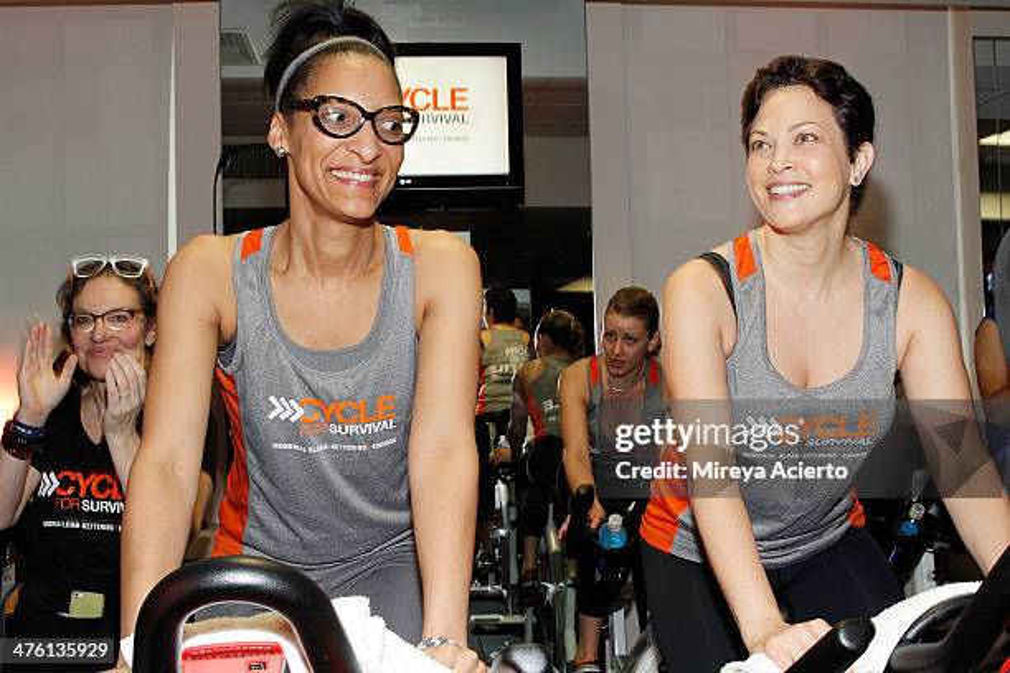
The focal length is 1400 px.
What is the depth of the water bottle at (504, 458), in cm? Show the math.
Edge pixels: (502, 435), (502, 509)
Real span ≈ 26.6 cm
Apparent span = 509 - 435 = 74 px
Depth = focal length * real span / apparent span = 1400 * 26.6 / 74 = 503.2 cm
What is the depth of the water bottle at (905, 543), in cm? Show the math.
Edge pixels: (921, 502), (901, 584)
Real span ≈ 27.1 cm
Apparent span = sqrt((921 - 901)^2 + (584 - 502)^2) = 84 px
Depth = focal length * real span / apparent span = 1400 * 27.1 / 84 = 451.7 cm
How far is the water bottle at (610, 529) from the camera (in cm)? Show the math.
Edge pixels: (612, 513), (612, 550)
Real span ≈ 11.3 cm
Apparent span = 550 - 513 = 37 px
Depth = focal length * real span / apparent span = 1400 * 11.3 / 37 = 427.6 cm
